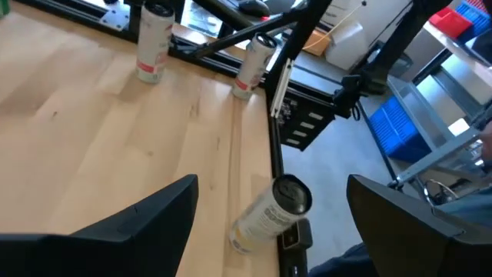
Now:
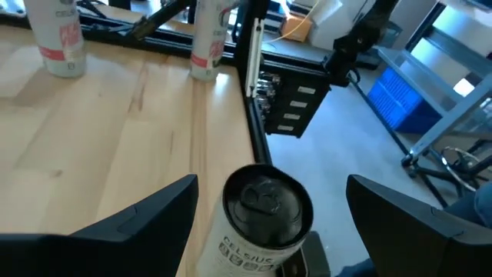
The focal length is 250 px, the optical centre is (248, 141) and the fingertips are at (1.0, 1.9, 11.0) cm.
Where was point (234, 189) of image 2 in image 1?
[276, 185]
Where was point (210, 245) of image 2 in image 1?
[257, 209]
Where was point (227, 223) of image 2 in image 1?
[273, 199]
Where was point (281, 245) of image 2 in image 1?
[295, 213]
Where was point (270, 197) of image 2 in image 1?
[293, 191]
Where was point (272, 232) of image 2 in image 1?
[292, 207]
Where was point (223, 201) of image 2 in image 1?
[272, 187]
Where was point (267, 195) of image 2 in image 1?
[292, 190]
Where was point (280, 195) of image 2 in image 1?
[297, 191]
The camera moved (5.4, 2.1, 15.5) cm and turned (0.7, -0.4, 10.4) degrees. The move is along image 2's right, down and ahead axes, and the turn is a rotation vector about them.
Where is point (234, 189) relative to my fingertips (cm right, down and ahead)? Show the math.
In image 1: (276, 185)
Lens distortion: small
Without the rotation = (276, 185) rotated by (-0.7, 0.4, -10.4) degrees = (286, 182)
Shift in x = 286 - 234 = 52 px
Pixels from centre = 286 - 248 = 38 px
Depth = (focal length * move right - pixels from centre * move ahead) / shift = (250 * 5.4 - 38 * 15.5) / 52 = (1350 - 589) / 52 = 761 / 52 = 14.6 cm
Right of the camera = (x - centre x) * depth / focal length = (234 - 248) * 14.6 / 250 = -0.8 cm
Down from the camera = (y - centre y) * depth / focal length = (189 - 141) * 14.6 / 250 = 2.8 cm
Offset = (right, down, depth) - fingertips = (-0.8, 2.8, 14.6) - (1.0, 1.9, 11.0) = (-1.8, 0.9, 3.6) cm
If I closed now, would that point be between the fingertips? no
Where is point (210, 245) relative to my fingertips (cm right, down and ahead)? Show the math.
In image 1: (257, 209)
Lens distortion: small
Without the rotation = (257, 209) rotated by (-0.7, 0.4, -10.4) degrees = (271, 209)
Shift in x = 271 - 210 = 61 px
Pixels from centre = 271 - 248 = 23 px
Depth = (focal length * move right - pixels from centre * move ahead) / shift = (250 * 5.4 - 23 * 15.5) / 61 = (1350 - 356.5) / 61 = 993.5 / 61 = 16.3 cm
Right of the camera = (x - centre x) * depth / focal length = (210 - 248) * 16.3 / 250 = -2.5 cm
Down from the camera = (y - centre y) * depth / focal length = (245 - 141) * 16.3 / 250 = 6.8 cm
Offset = (right, down, depth) - fingertips = (-2.5, 6.8, 16.3) - (1.0, 1.9, 11.0) = (-3.5, 4.9, 5.3) cm
If I closed now, would that point be between the fingertips? no
